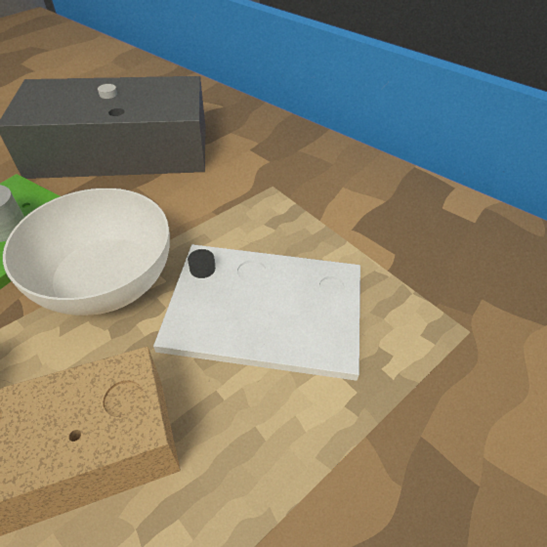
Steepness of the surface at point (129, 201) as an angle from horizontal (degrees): 82°
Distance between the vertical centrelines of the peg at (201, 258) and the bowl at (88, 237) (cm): 9.2 cm
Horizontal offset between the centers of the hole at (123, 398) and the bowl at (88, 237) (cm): 15.6 cm
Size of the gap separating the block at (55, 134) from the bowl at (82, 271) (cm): 9.5 cm
